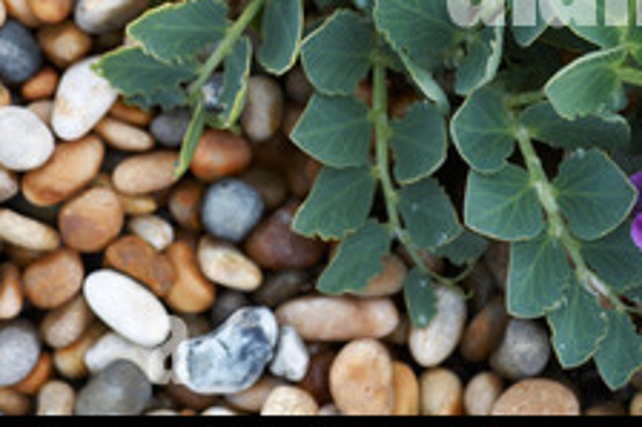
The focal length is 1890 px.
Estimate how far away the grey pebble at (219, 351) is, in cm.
42.5
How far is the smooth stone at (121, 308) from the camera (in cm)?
43.1
